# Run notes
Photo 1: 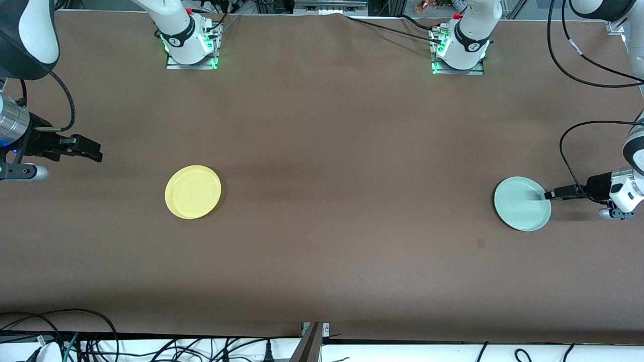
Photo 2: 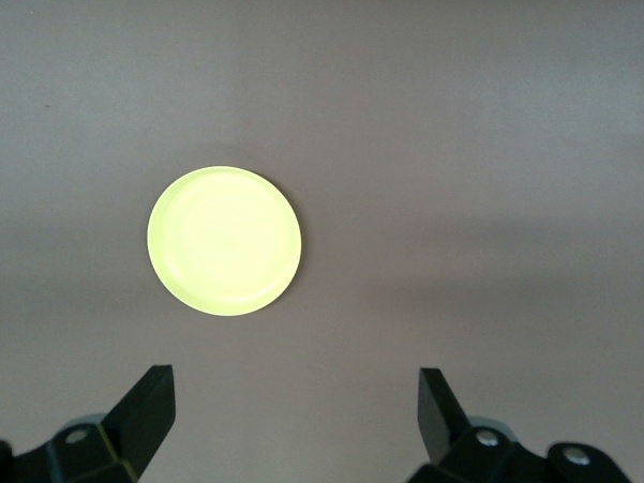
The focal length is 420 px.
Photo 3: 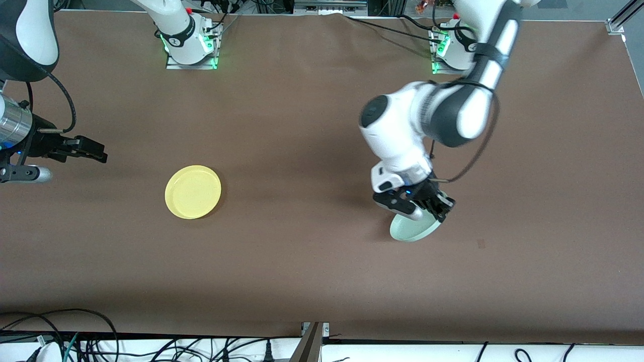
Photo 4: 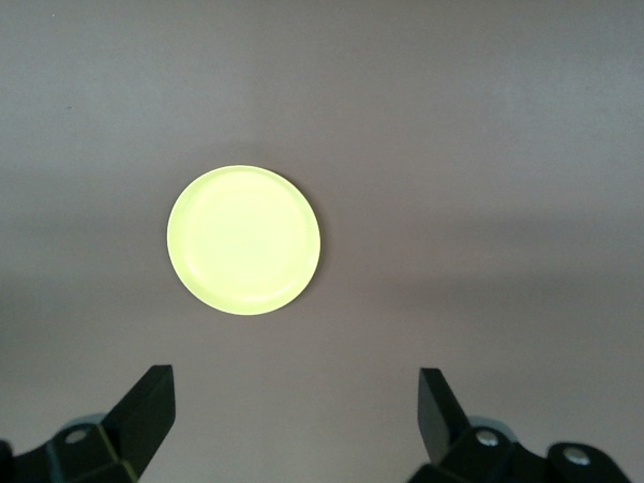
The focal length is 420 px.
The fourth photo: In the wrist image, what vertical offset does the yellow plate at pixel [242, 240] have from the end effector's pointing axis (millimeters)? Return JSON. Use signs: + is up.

{"up_mm": 3}

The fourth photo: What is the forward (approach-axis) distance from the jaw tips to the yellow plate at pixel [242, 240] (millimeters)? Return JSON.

{"value_mm": 353}

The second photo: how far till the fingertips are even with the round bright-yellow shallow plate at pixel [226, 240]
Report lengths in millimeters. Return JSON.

{"value_mm": 354}

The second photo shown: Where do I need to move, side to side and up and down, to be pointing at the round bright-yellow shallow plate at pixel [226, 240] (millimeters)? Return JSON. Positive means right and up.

{"right_mm": -112, "up_mm": 3}

